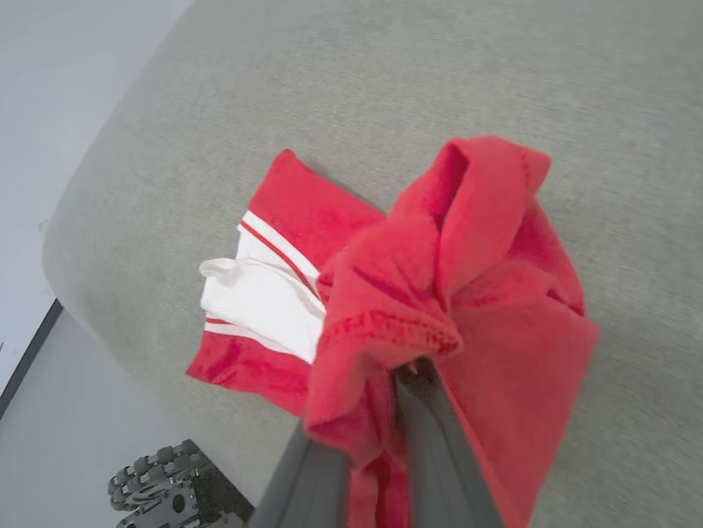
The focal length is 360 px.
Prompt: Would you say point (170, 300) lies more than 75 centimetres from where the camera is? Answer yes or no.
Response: No

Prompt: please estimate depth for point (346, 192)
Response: About 26.3 centimetres

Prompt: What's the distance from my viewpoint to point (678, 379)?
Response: About 15.5 centimetres

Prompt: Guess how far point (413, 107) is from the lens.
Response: About 28.9 centimetres

